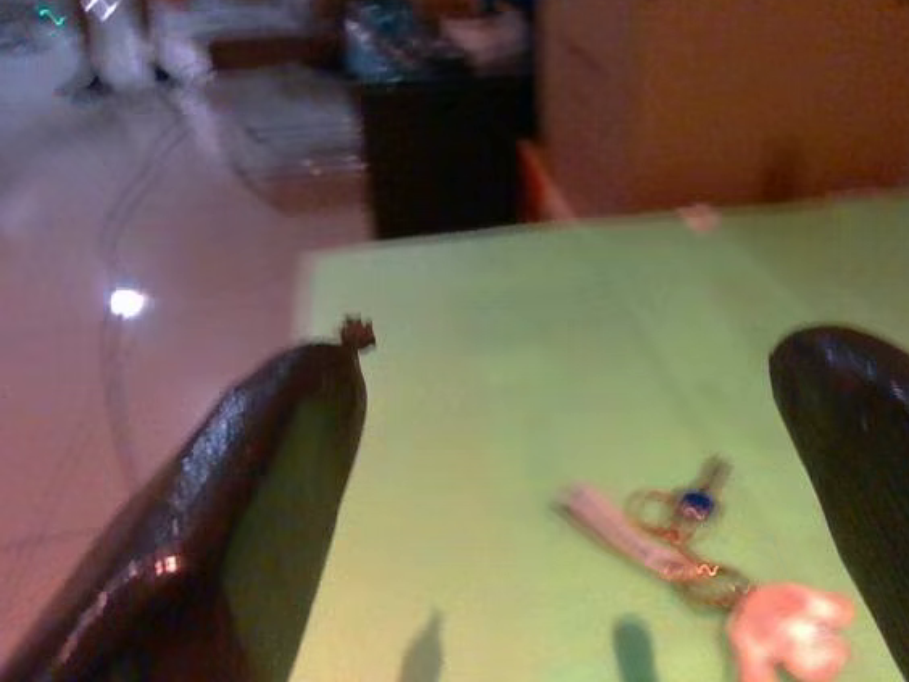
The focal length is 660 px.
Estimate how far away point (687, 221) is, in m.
0.60
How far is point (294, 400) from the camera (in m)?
0.08
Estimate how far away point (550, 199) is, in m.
0.87
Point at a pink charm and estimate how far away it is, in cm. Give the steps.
Pixel: (785, 624)
Edges: (727, 632), (835, 632)
Apparent size = 835 - 727 = 108 px
True size ≈ 4.0 cm
Distance from the camera = focal length · true size / apparent size = 660 · 4.0 / 108 = 24.4 cm
